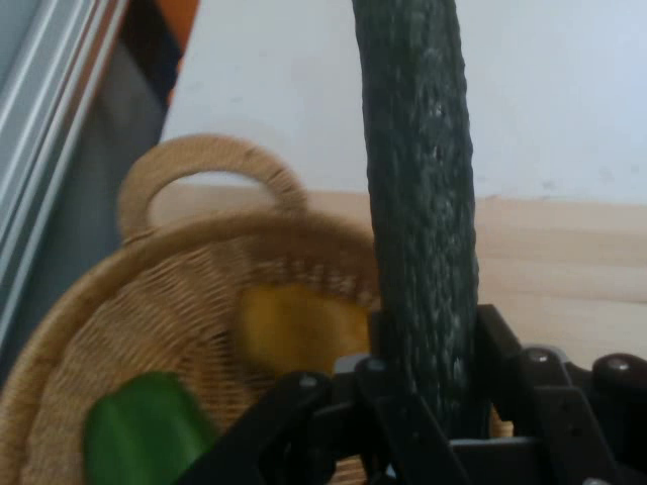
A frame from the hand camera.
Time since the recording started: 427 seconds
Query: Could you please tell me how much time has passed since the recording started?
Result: 427 seconds have passed since the recording started.
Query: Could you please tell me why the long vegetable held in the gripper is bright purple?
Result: The long vegetable in the gripper is actually dark green, not purple.
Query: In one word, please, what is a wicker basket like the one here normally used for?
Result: Storage
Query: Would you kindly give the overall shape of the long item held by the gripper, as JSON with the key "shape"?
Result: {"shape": "cylindrical"}
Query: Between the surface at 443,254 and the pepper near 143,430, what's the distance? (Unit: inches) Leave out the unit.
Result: 8.7
